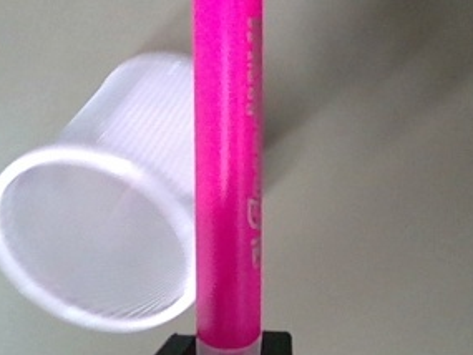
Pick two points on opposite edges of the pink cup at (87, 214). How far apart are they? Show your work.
Real size ~ 9.7 cm
Opposite edges: (87, 104), (89, 328)
Size in the image = sqrt((89 - 87)**2 + (328 - 104)**2) = 224 px
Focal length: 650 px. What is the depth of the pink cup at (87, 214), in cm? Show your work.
Distance from the camera = focal length * real size / size in the image = 650 * 9.7 / 224 = 28.1 cm
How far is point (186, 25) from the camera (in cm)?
29.2
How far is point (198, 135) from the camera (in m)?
0.141
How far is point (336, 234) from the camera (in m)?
0.337
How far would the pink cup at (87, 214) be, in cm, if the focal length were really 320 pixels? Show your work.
Distance from the camera = focal length * real size / size in the image = 320 * 9.7 / 224 = 13.9 cm
